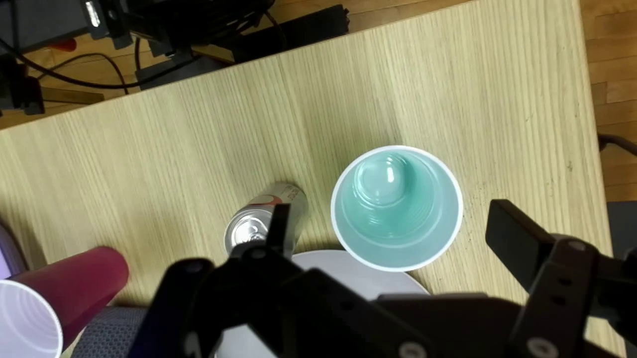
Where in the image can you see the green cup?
(396, 208)

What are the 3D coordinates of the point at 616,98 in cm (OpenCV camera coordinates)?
(83.0, -22.8, 102.6)

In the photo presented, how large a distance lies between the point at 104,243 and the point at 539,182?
0.474 m

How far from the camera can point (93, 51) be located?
1148 millimetres

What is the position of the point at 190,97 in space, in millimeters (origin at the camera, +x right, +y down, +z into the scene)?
(-136, -85, 381)

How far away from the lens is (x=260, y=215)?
0.281 metres

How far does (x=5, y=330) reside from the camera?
33.8 centimetres

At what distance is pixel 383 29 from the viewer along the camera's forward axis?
35.3 cm

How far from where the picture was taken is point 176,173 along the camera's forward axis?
1.300ft

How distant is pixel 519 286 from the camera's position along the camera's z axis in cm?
38.6

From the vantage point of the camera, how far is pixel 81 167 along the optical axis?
40.4 cm

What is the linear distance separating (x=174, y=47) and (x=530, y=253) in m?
0.353

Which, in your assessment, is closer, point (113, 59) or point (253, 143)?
point (253, 143)

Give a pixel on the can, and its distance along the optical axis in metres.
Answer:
(248, 229), 0.283 metres

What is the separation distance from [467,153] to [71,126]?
419mm

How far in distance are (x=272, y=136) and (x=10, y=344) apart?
309mm

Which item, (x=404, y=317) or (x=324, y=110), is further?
(x=324, y=110)

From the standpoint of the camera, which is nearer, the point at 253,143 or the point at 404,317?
the point at 404,317

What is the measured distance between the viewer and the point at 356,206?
348 millimetres
